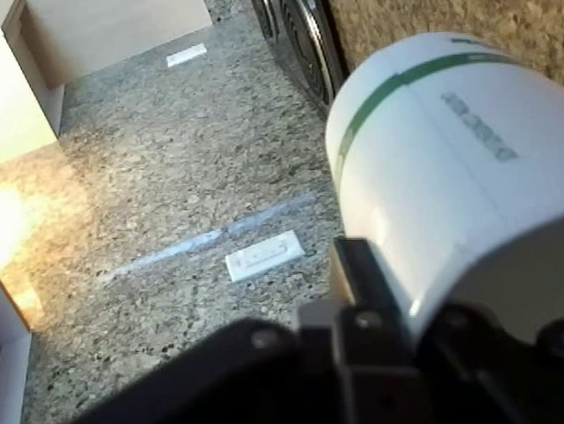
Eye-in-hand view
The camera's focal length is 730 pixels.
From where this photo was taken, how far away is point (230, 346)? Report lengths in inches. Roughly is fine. About 5 in from the camera.
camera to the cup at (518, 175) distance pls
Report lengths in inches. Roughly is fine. Maybe 5 in.
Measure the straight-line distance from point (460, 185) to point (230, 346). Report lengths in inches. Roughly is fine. My estimate is 2 in.
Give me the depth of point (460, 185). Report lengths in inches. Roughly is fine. Roughly 5 in.
